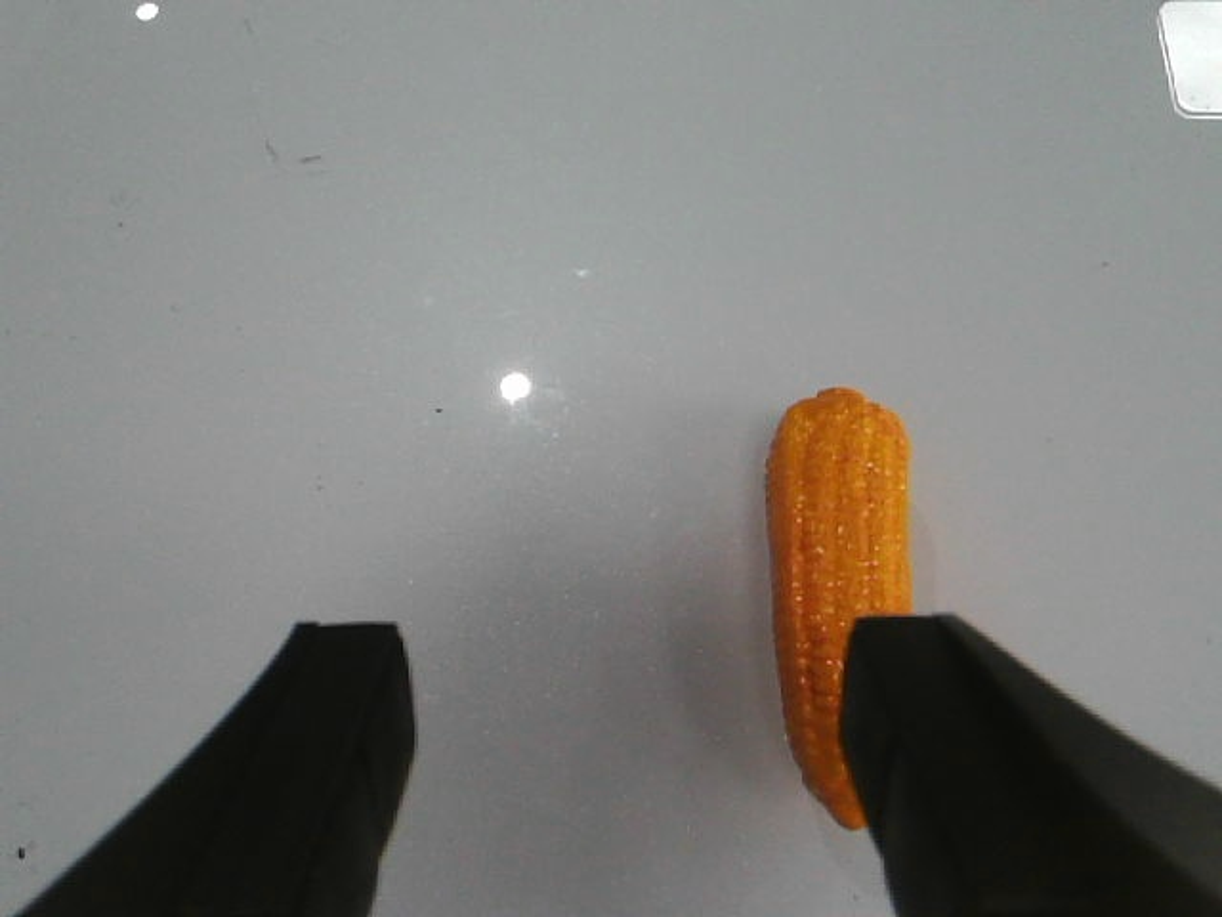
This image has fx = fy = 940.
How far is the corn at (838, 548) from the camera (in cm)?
29.3
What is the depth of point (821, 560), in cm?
28.8
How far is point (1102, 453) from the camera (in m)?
0.339
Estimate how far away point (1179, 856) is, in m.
0.068
